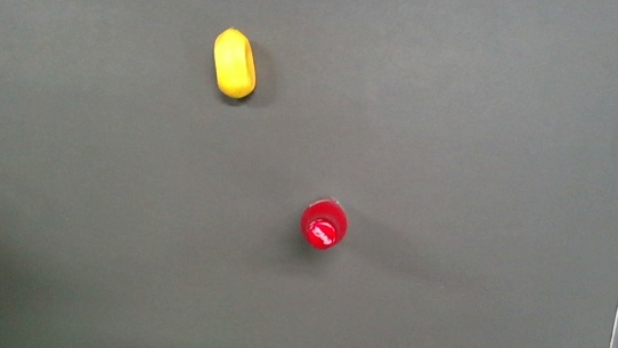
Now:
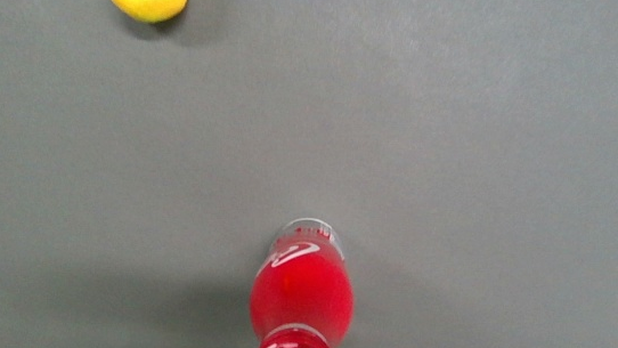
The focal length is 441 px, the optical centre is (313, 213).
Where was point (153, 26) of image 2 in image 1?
[238, 99]
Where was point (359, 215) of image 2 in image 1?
[353, 192]
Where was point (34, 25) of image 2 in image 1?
[175, 103]
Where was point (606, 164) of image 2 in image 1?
[490, 156]
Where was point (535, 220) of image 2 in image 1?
[453, 190]
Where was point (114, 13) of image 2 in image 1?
[216, 93]
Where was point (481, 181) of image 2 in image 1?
[420, 170]
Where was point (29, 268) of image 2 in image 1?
[172, 234]
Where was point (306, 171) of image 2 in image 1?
[322, 170]
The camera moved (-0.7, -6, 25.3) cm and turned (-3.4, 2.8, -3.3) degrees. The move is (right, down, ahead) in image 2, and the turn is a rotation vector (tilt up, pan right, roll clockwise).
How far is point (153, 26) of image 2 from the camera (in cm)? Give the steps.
Same point in image 1: (238, 99)
Lens distortion: small
Without the rotation = (238, 99) rotated by (3.4, -2.8, 3.3) degrees = (222, 65)
Parallax in x = 222 − 153 = 69 px
Pixels from centre = 222 − 313 = -91 px
Depth = (focal length × move right − pixels from centre × move ahead) ÷ parallax = (441 × (-0.7) − (-91) × 25.3) ÷ 69 = (-308.7 − (-2302.3)) ÷ 69 = 1993.6 ÷ 69 = 28.9 cm
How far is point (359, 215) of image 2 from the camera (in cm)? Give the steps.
Same point in image 1: (353, 192)
Lens distortion: small
Without the rotation = (353, 192) rotated by (3.4, -2.8, 3.3) degrees = (333, 168)
Parallax in y = 168 − 215 = -47 px
Pixels from centre = 168 − 213 = -45 px
Depth = (focal length × move down − pixels from centre × move ahead) ÷ parallax = (441 × (-6) − (-45) × 25.3) ÷ (-47) = (-2646 − (-1138.5)) ÷ (-47) = -1507.5 ÷ (-47) = 32.1 cm
